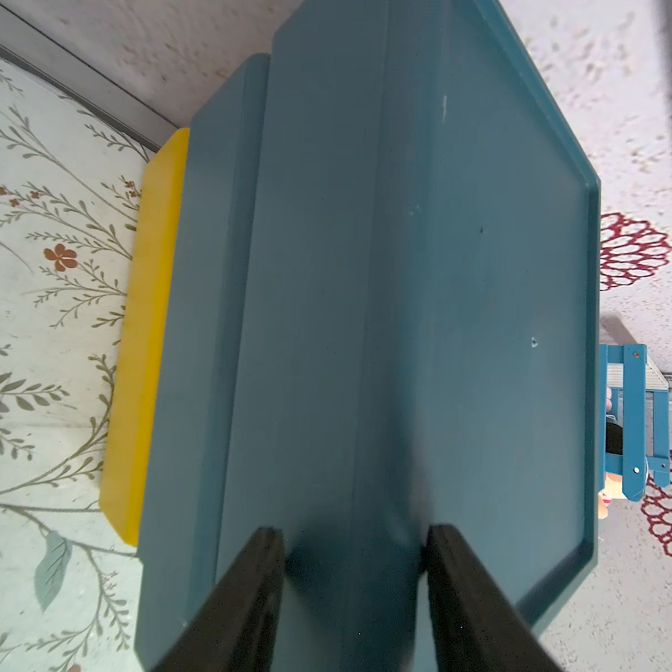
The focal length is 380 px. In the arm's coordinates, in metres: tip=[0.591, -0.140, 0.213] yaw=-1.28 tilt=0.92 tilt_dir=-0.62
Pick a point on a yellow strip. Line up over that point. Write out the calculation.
Yellow strip: pixel (144, 349)
Spot straight below the gripper: (364, 545)
Error right in the image ≈ -0.013 m
Error up in the image ≈ 0.047 m
Image right, in the arm's axes = (cos(yaw), sin(yaw)) = (cos(-1.28), sin(-1.28)) = (0.287, -0.958)
Image up, in the arm's axes = (-sin(yaw), cos(yaw)) = (0.958, 0.287)
Move = error right × image right + error up × image up = -0.013 × (0.287, -0.958) + 0.047 × (0.958, 0.287) = (0.041, 0.026) m
New position = tip + move = (0.591, -0.140) + (0.041, 0.026) = (0.632, -0.114) m
Distance to move = √(0.041² + 0.026²) = 0.049 m
Already lined up (within 0.02 m)? 0.049 ≥ 0.02, so no
